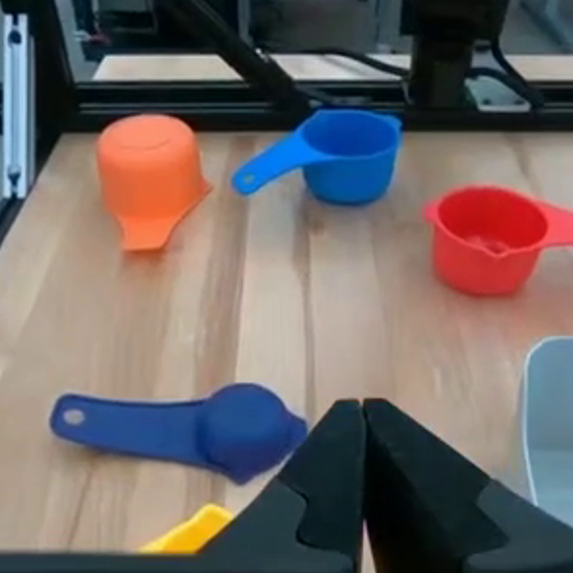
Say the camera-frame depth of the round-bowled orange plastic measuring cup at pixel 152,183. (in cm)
46.1 centimeters or so.

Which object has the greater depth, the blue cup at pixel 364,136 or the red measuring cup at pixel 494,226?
It's the blue cup.

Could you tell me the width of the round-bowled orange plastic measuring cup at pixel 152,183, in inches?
About 3.0 inches, judging by the image.

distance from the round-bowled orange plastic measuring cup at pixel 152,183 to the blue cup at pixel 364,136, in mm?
About 175 millimeters, straight-line.

